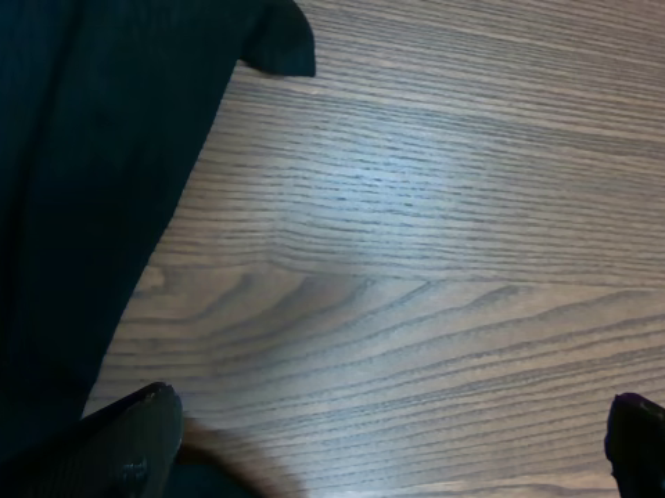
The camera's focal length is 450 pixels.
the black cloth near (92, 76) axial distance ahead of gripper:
12.5 centimeters.
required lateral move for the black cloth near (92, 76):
Left.
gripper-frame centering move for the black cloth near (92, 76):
Left 12.5 centimeters; up 5.6 centimeters.
